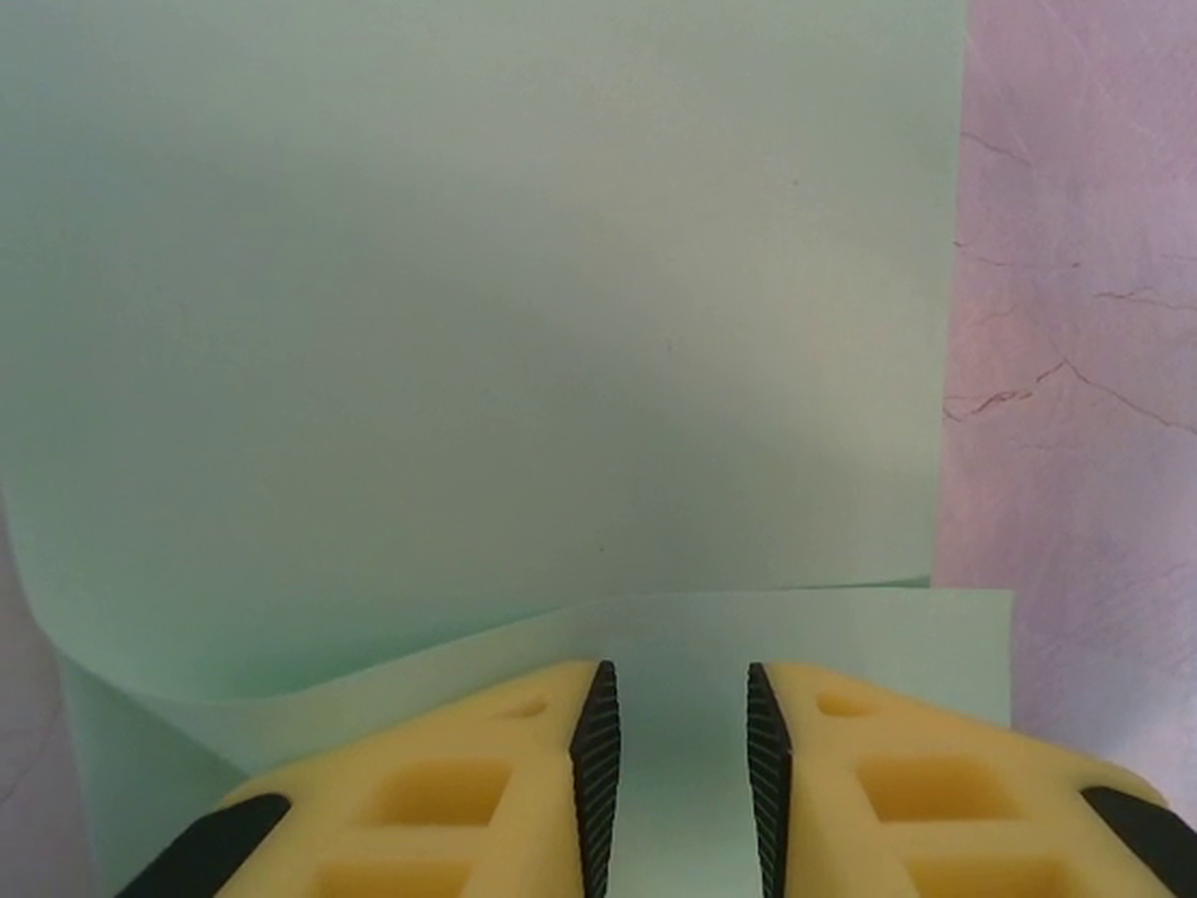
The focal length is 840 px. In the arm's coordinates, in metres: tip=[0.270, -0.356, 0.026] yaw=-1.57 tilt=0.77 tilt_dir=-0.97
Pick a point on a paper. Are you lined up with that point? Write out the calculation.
Paper: pixel (163, 757)
Spot straight below the gripper: (641, 684)
Gap right in the image ~ -0.048 m
Gap up in the image ~ 0.006 m (measured parallel to the ground, though from here the point appears below the landing spot)
Image right, in the arm's axes = (cos(yaw), sin(yaw)) = (cos(-1.57), sin(-1.57)) = (0.001, -1.000)
Image up, in the arm's axes = (-sin(yaw), cos(yaw)) = (1.000, 0.001)
Move = gap right * image right + gap up * image up = -0.048 * (0.001, -1.000) + 0.006 * (1.000, 0.001) = (0.006, 0.048) m
Goal = tip + move = (0.270, -0.356) + (0.006, 0.048) = (0.276, -0.308) m
Length of the move = sqrt(0.006**2 + 0.048**2) = 0.048 m
Lined up (within 0.02 m)? 0.048 >= 0.02, so no
